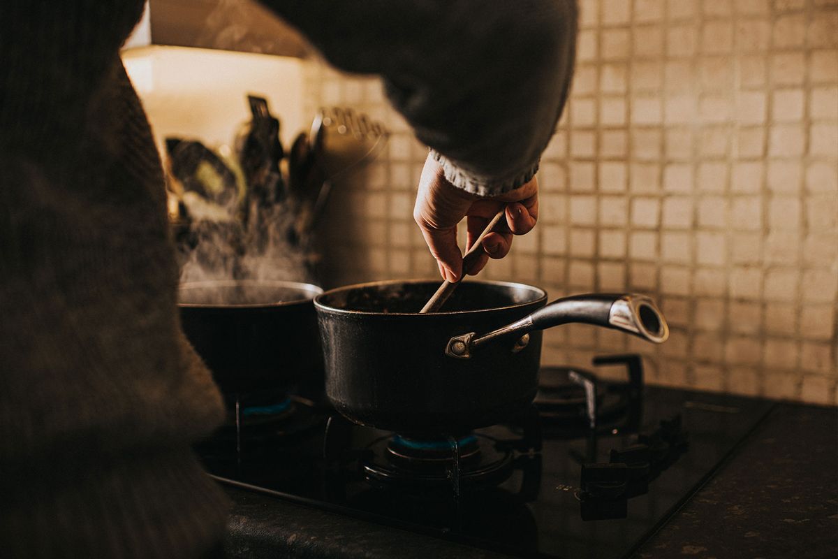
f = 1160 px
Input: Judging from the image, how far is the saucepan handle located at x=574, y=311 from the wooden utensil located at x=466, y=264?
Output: 154mm
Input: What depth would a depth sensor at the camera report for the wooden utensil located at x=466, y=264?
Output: 1007mm
